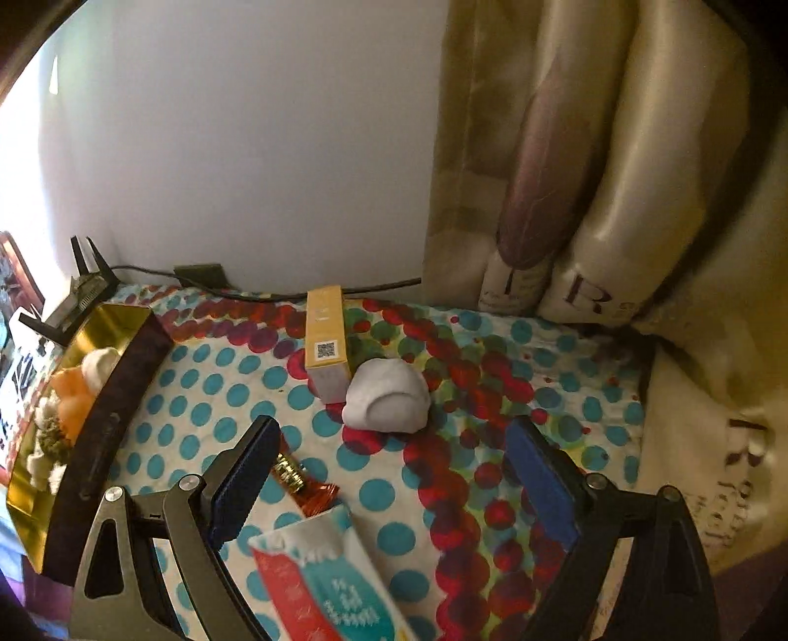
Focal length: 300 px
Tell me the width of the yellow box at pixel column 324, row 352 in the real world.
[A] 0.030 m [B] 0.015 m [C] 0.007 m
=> A
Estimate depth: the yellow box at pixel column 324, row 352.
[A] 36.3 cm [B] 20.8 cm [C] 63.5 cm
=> B
